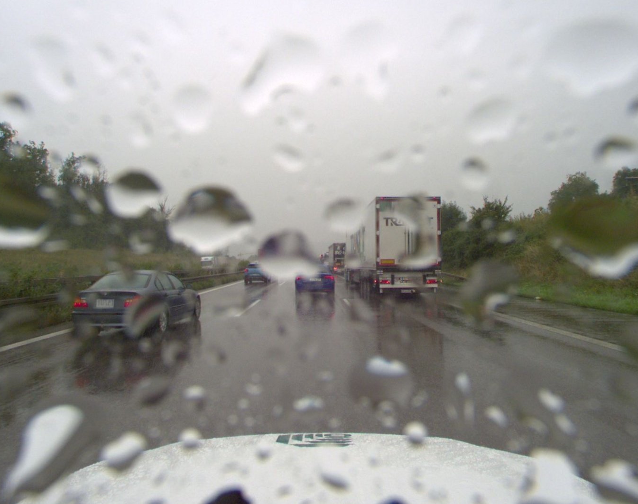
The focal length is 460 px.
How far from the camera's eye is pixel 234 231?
75.1 metres

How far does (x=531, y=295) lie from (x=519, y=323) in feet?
28.3

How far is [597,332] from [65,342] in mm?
10567

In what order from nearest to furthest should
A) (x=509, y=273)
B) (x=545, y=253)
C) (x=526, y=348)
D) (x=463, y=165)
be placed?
(x=526, y=348)
(x=463, y=165)
(x=545, y=253)
(x=509, y=273)

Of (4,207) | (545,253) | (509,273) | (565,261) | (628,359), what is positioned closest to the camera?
(628,359)

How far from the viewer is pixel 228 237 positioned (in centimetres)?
7482

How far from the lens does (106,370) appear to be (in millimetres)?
8563

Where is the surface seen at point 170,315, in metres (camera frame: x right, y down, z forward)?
(-2.96, 1.24, 9.02)

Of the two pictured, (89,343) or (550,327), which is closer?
(89,343)

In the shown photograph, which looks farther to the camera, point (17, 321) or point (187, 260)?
point (187, 260)

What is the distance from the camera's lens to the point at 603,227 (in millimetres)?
24305

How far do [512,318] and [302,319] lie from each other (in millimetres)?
9331

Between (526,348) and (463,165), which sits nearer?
(526,348)

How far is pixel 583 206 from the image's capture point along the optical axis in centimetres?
3031

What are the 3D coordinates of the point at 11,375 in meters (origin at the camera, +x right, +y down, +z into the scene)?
(-7.24, 2.88, 10.57)

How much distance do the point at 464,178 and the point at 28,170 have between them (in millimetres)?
80165

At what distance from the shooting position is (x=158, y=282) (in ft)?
32.1

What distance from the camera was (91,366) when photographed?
8.54 metres

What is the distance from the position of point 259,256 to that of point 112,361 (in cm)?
6755

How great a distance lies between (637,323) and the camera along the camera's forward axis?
41.8ft

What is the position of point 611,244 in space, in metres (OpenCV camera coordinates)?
(13.28, -0.33, 21.37)

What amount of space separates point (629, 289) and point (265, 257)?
61.7 metres

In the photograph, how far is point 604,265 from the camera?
21017 millimetres
